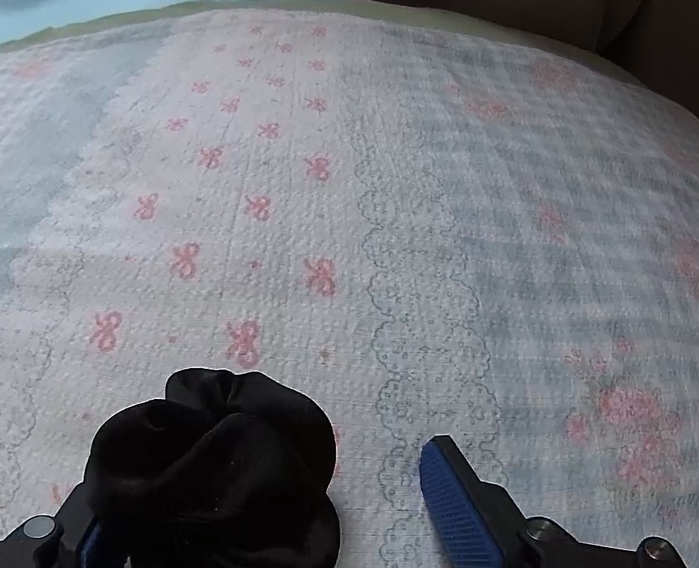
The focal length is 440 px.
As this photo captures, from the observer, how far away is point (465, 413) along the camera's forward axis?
0.125 meters

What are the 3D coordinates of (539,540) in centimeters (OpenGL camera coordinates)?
(3.8, -4.6, -6.8)

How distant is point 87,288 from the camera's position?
0.462 feet

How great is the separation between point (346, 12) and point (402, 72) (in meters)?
0.156

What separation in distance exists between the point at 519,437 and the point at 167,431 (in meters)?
0.099

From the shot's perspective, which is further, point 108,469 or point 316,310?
point 316,310

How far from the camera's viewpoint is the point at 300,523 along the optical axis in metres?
0.077

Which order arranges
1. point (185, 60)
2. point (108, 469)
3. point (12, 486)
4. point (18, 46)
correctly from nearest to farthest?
point (108, 469)
point (12, 486)
point (185, 60)
point (18, 46)

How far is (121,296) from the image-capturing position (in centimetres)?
14.0

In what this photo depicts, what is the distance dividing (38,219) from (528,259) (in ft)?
0.695

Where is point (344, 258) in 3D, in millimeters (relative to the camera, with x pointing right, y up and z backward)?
(-2, 9, -160)

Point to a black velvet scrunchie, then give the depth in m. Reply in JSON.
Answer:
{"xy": [231, 533], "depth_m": 0.071}

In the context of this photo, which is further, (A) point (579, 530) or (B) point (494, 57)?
(B) point (494, 57)

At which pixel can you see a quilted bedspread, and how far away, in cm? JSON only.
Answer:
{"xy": [262, 188], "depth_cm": 18.1}

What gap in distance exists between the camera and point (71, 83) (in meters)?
0.256

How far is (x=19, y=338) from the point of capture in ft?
0.408

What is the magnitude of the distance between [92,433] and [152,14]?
17.59 inches

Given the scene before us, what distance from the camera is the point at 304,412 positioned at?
93 mm

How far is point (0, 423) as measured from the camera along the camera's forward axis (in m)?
0.104
